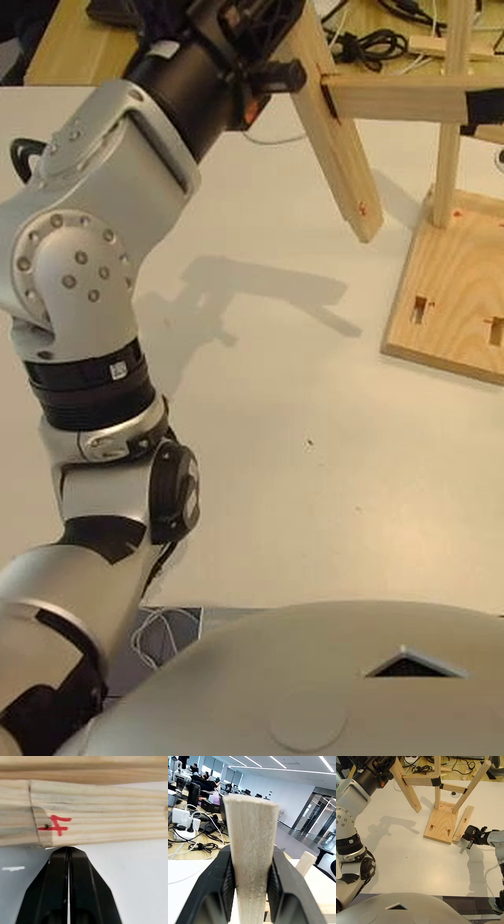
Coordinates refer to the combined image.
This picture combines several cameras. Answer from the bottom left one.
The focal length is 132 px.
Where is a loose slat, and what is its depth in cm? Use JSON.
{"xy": [104, 812], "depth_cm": 9.3}
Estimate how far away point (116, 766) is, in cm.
9.0
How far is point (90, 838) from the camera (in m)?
0.090
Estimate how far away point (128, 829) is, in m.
0.100
